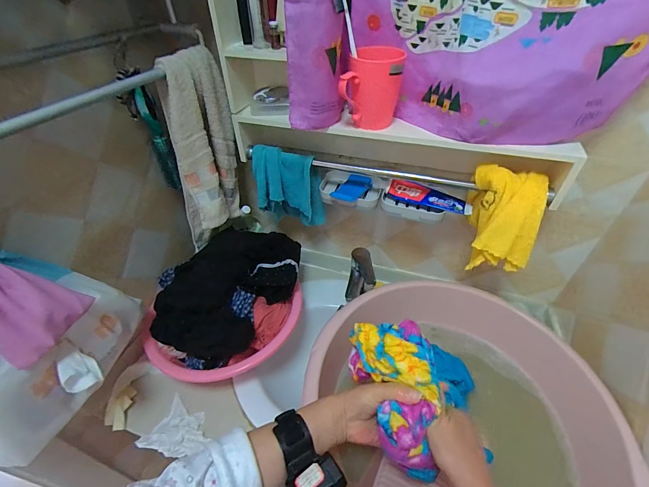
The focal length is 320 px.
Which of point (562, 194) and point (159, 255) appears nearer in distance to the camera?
point (562, 194)

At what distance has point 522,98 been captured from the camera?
0.45 meters

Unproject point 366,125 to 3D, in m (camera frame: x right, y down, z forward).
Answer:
(0.073, -0.205, 0.549)

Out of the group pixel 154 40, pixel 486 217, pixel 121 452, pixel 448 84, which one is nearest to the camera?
pixel 448 84

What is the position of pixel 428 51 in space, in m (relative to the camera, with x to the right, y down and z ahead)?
(0.170, -0.312, 0.516)

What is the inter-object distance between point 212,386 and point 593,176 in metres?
0.85

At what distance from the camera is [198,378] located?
619 mm

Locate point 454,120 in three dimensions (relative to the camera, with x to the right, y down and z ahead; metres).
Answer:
(0.205, -0.194, 0.500)

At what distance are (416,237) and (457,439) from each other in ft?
1.74

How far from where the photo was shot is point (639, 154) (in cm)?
53.1

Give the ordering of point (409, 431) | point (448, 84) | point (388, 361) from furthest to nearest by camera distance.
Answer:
point (448, 84), point (388, 361), point (409, 431)

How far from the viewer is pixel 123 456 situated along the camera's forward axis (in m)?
0.71

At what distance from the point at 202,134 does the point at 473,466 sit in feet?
2.02

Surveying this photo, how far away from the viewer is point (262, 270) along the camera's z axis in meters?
0.70

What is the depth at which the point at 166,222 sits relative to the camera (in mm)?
702

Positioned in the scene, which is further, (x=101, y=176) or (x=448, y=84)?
(x=101, y=176)

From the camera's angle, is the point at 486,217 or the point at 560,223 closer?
the point at 486,217

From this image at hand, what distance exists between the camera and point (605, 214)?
0.61 m

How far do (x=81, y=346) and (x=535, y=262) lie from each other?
35.10 inches

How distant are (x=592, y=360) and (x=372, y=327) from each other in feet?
1.63

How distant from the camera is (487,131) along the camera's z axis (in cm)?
48.5

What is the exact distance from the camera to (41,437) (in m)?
0.46

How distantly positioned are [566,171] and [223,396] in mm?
753
